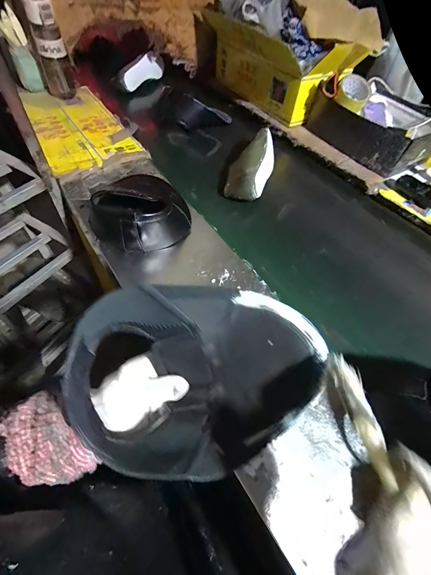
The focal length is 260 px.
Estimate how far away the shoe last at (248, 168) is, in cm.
66.3
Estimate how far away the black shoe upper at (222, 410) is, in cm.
25.5
